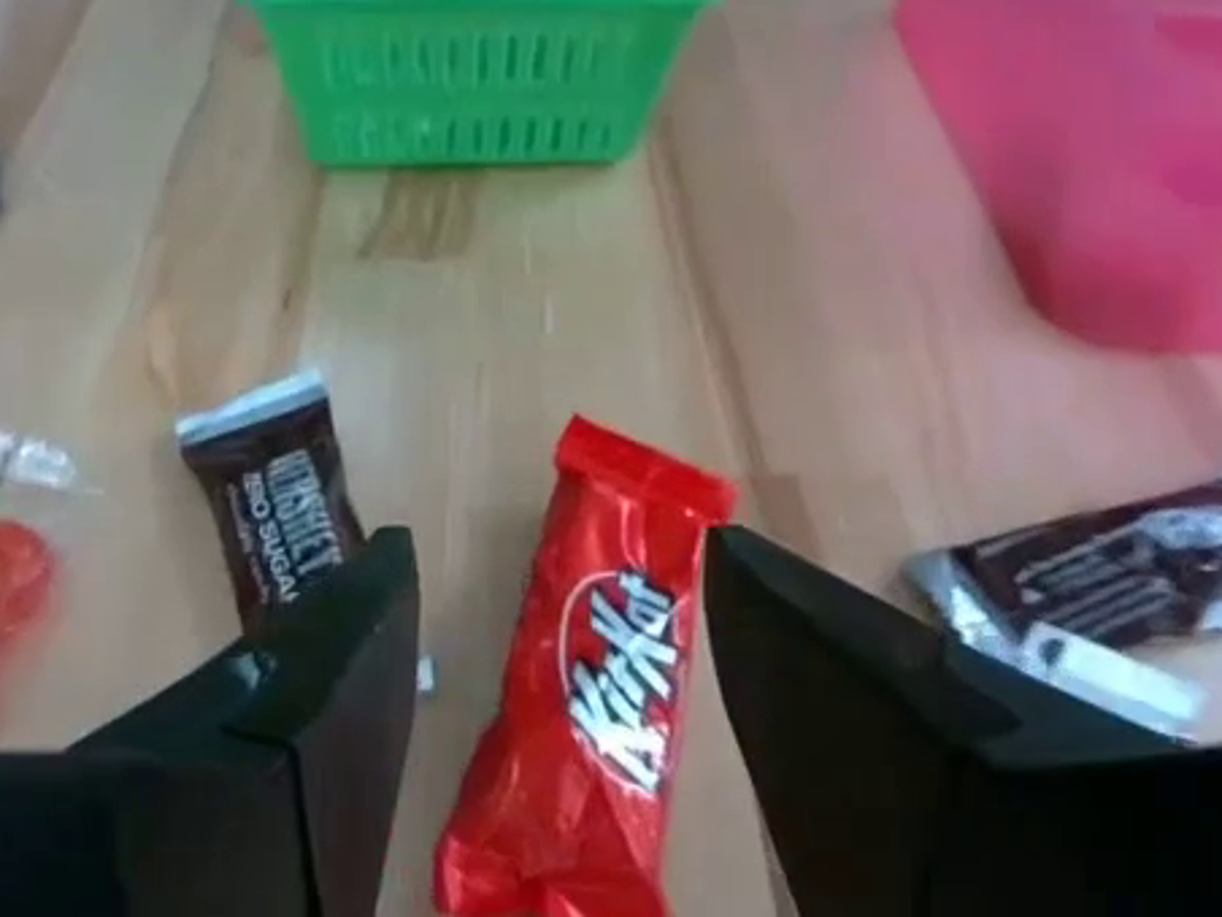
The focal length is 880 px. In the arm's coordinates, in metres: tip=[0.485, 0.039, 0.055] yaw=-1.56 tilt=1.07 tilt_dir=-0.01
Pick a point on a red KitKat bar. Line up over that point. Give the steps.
Red KitKat bar: at (593, 672)
Spot straight below the gripper: (559, 705)
Offset right in the image ≈ 0.006 m
Offset up in the image ≈ 0.006 m
Image right, in the arm's axes = (cos(yaw), sin(yaw)) = (cos(-1.56), sin(-1.56)) = (0.011, -1.000)
Image up, in the arm's axes = (-sin(yaw), cos(yaw)) = (1.000, 0.011)
Move = offset right × image right + offset up × image up = 0.006 × (0.011, -1.000) + 0.006 × (1.000, 0.011) = (0.006, -0.006) m
New position = tip + move = (0.485, 0.039) + (0.006, -0.006) = (0.491, 0.033) m
Length of the move = √(0.006² + (-0.006)²) = 0.008 m
Lined up before moving (within 0.02 m)? 0.008 < 0.02, so yes
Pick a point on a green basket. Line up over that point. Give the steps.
Green basket: at (482, 55)
Spot straight below the gripper: (559, 705)
Offset right in the image ≈ -0.014 m
Offset up in the image ≈ 0.147 m
Image right, in the arm's axes = (cos(yaw), sin(yaw)) = (cos(-1.56), sin(-1.56)) = (0.011, -1.000)
Image up, in the arm's axes = (-sin(yaw), cos(yaw)) = (1.000, 0.011)
Move = offset right × image right + offset up × image up = -0.014 × (0.011, -1.000) + 0.147 × (1.000, 0.011) = (0.147, 0.016) m
New position = tip + move = (0.485, 0.039) + (0.147, 0.016) = (0.632, 0.055) m
Length of the move = √(0.147² + 0.016²) = 0.148 m
Lined up before moving (within 0.02 m)? 0.148 ≥ 0.02, so no
